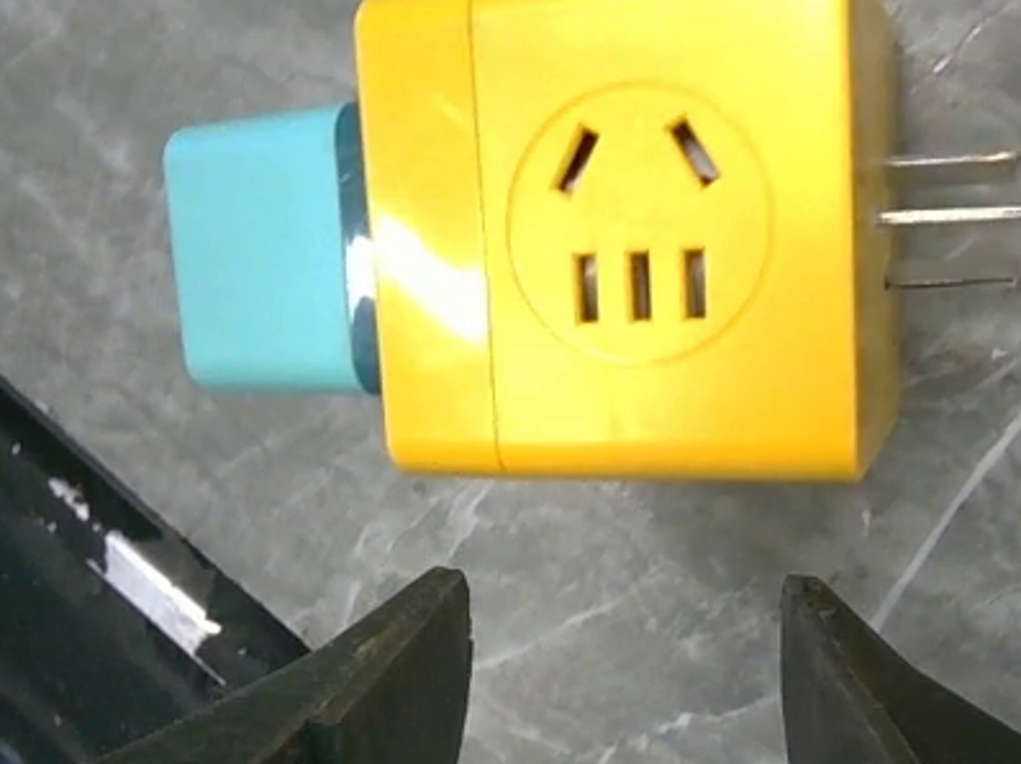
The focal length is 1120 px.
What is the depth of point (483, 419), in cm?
13.2
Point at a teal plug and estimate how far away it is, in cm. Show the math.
Position in the image: (262, 252)
Edges: (259, 116), (284, 389)
Size in pixels = sqrt((284 - 259)**2 + (389 - 116)**2) = 274 px
Real size ~ 3.9 cm
Distance from the camera = focal length * real size / size in pixels = 1120 * 3.9 / 274 = 15.9 cm
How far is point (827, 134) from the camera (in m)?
0.116
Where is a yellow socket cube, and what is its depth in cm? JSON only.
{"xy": [629, 283], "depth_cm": 12.5}
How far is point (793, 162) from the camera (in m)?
0.117
